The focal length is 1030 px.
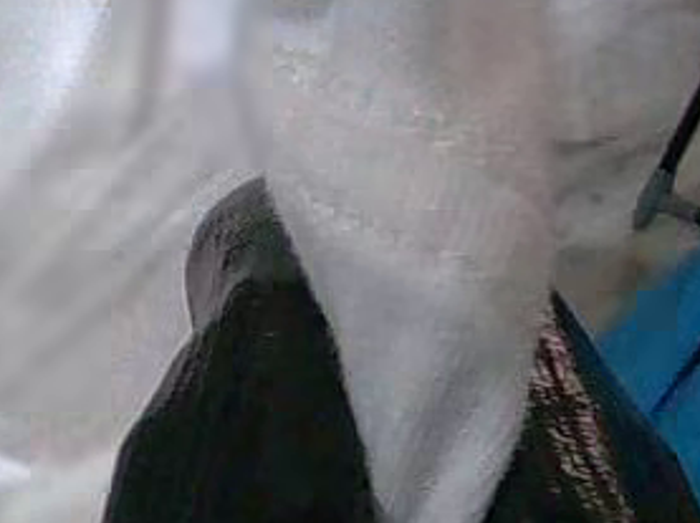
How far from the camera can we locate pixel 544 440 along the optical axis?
0.059 meters

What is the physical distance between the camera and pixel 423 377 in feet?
0.193

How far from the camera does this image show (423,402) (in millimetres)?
59

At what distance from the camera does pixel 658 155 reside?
1164mm

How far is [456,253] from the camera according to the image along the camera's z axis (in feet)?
0.190

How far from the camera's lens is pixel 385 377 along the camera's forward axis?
6.0 cm

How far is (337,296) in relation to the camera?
0.062m

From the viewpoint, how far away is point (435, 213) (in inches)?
2.29

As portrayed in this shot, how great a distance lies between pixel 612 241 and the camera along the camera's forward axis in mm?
1074
